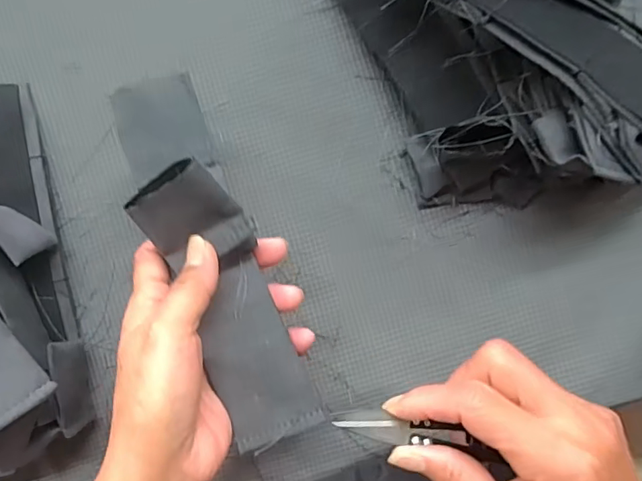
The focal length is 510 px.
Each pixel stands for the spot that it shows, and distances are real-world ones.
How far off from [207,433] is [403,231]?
18.7 cm

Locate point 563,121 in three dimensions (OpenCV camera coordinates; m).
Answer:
(0.118, -0.058, 0.293)

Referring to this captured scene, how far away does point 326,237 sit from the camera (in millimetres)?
339

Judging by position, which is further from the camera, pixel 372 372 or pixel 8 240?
pixel 372 372

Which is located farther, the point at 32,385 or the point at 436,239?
the point at 436,239

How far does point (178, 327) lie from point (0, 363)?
0.304 ft

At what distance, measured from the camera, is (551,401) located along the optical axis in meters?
0.213

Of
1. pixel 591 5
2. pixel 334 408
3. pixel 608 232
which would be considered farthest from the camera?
pixel 608 232

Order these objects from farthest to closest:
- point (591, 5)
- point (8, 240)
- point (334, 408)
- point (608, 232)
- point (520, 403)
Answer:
1. point (608, 232)
2. point (334, 408)
3. point (591, 5)
4. point (8, 240)
5. point (520, 403)

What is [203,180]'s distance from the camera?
0.742ft

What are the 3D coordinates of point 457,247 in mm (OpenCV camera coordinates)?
(84, 6, 353)

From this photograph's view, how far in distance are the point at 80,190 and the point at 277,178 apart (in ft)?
0.419

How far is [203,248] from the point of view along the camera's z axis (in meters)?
0.240

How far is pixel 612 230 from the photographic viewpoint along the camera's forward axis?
373 mm

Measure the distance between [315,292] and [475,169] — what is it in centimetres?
12.2

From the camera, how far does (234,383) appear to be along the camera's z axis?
243mm

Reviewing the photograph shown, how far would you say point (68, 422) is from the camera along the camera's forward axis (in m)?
0.252

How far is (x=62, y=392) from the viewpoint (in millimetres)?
254

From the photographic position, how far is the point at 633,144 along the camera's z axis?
280 millimetres

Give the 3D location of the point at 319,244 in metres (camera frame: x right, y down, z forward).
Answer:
(-0.002, 0.003, 0.338)

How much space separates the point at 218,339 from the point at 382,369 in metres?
0.132

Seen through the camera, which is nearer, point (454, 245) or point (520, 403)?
point (520, 403)

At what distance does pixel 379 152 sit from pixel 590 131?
11.2cm
